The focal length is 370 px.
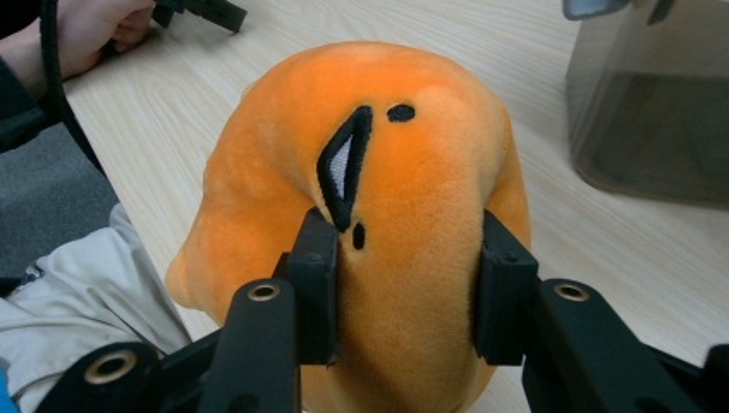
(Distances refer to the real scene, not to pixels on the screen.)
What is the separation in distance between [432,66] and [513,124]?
0.199 metres

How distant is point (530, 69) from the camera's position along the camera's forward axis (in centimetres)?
29.9

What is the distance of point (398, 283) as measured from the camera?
7.6 centimetres

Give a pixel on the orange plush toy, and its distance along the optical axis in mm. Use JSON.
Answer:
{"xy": [404, 172], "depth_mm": 77}

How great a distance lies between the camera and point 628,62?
170 millimetres

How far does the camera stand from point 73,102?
33.7 centimetres

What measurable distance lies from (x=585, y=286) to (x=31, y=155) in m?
1.741

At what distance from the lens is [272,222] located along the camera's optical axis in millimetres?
104

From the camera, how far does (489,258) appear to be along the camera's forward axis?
73 millimetres

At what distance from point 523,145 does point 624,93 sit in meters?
0.078

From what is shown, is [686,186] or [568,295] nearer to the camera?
[568,295]

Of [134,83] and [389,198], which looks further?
[134,83]

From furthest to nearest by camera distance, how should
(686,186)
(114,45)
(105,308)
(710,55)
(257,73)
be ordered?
1. (114,45)
2. (257,73)
3. (105,308)
4. (686,186)
5. (710,55)

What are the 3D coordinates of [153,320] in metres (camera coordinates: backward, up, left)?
(-0.262, -0.080, 0.147)

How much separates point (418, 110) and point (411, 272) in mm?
35

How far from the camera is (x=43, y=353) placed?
240 mm

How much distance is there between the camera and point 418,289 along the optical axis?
75mm

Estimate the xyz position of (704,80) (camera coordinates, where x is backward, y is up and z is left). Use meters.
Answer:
(-0.161, 0.055, -0.148)

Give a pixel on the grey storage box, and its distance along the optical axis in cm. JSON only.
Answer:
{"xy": [654, 110], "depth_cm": 17.9}
